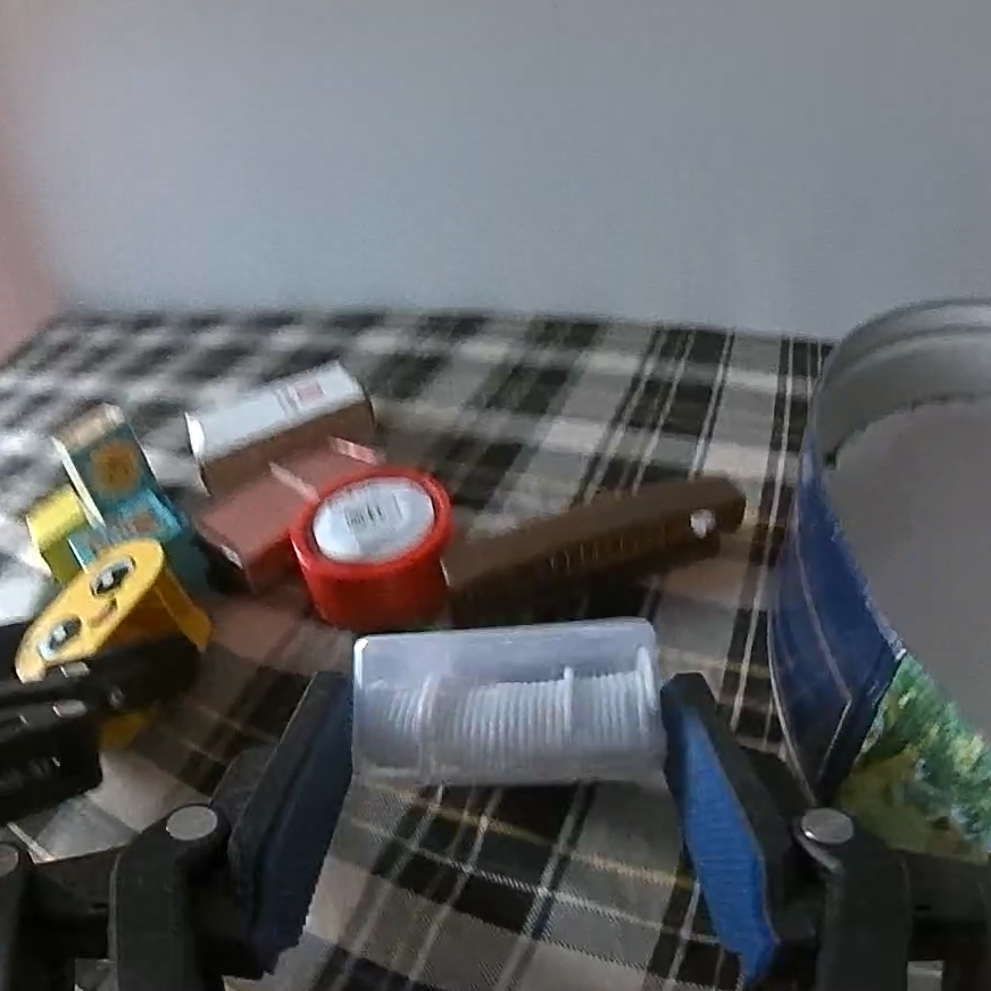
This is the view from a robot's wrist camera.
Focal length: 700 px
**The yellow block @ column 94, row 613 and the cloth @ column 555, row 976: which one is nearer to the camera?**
The cloth.

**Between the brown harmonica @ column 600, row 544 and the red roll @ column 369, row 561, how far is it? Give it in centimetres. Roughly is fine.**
7 cm.

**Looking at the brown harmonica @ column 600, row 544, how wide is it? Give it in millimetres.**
23 mm.

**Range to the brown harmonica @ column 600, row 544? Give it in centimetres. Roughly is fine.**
20 cm.

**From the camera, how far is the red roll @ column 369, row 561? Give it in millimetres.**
205 mm.

